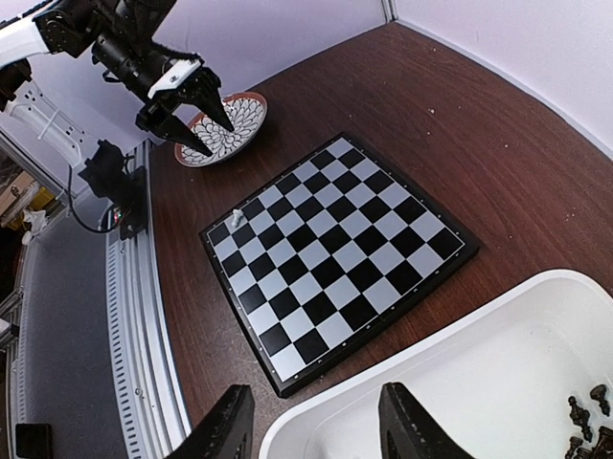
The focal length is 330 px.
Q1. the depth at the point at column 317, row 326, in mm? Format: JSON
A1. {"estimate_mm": 349}

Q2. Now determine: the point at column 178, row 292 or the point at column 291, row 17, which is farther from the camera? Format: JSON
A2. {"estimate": "point at column 291, row 17"}

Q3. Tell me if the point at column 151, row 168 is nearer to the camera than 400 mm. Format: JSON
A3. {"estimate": false}

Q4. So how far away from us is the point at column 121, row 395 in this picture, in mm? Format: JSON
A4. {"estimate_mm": 385}

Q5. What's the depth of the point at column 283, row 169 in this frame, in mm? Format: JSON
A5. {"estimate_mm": 521}

